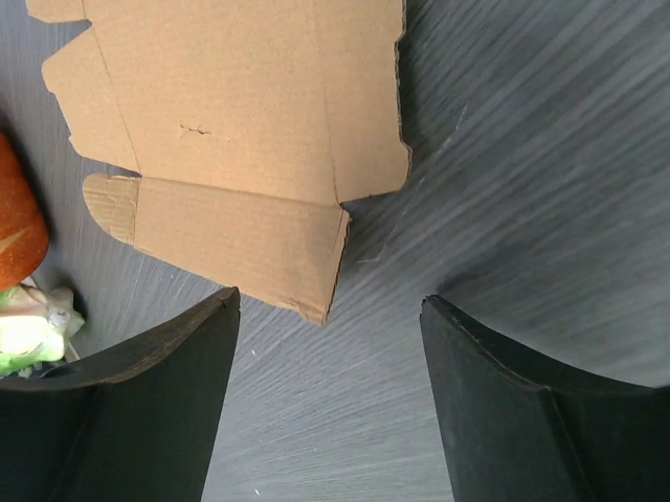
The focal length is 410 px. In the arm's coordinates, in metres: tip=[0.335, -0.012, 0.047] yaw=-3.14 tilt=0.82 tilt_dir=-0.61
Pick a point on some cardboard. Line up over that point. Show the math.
Cardboard: at (249, 110)
Where the gripper would land: (376, 271)
Offset right in the picture: about -0.070 m
Offset up in the picture: about 0.059 m
Picture right, in the arm's axes = (cos(yaw), sin(yaw)) = (cos(-3.14), sin(-3.14)) = (-1.000, -0.002)
Picture up, in the arm's axes = (-sin(yaw), cos(yaw)) = (0.002, -1.000)
Move = offset right * picture right + offset up * picture up = -0.070 * (-1.000, -0.002) + 0.059 * (0.002, -1.000) = (0.070, -0.059) m
Target = tip + move = (0.335, -0.012) + (0.070, -0.059) = (0.405, -0.071) m
Distance to move = sqrt(0.070^2 + (-0.059)^2) = 0.092 m
Lined up before moving (within 0.02 m)? 0.092 >= 0.02, so no
